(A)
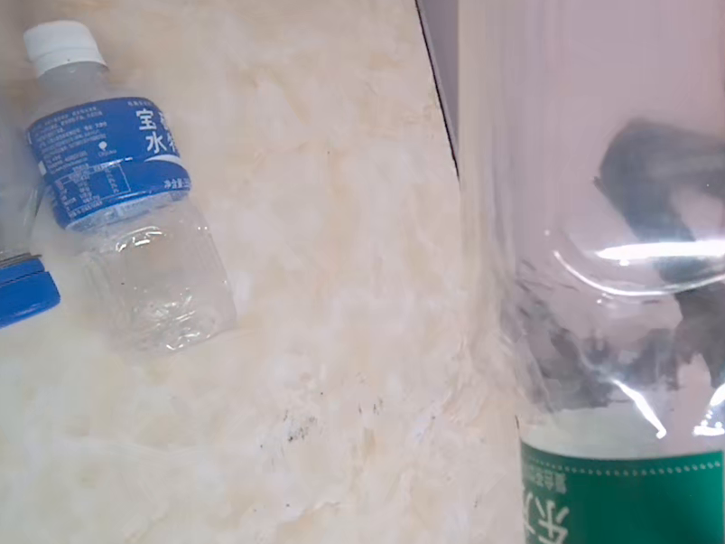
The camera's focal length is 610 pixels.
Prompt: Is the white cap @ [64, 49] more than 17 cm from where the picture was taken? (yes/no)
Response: yes

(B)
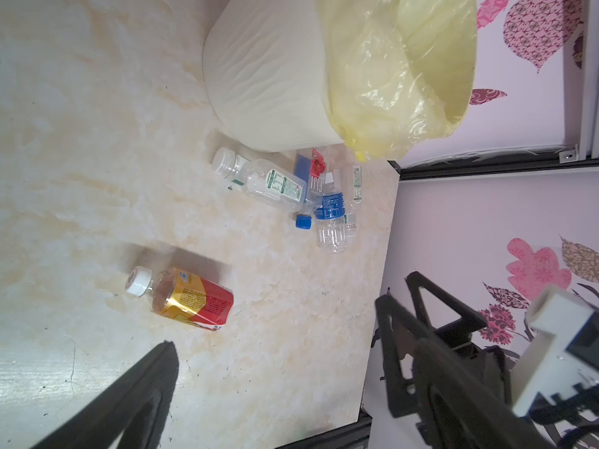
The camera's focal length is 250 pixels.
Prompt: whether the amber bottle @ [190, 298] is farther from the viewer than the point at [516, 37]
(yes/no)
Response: no

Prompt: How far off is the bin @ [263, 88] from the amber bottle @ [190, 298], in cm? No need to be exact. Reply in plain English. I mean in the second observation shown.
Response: roughly 26 cm

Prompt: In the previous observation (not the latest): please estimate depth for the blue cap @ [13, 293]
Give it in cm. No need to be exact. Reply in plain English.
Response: Approximately 31 cm.

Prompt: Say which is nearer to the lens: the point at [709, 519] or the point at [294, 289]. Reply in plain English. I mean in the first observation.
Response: The point at [709, 519] is nearer the lens.

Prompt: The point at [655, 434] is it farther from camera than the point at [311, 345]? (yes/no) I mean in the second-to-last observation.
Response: no

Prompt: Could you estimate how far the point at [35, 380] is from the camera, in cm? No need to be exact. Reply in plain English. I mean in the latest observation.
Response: Approximately 27 cm.

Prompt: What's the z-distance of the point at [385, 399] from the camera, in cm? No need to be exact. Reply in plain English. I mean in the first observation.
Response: 50 cm.

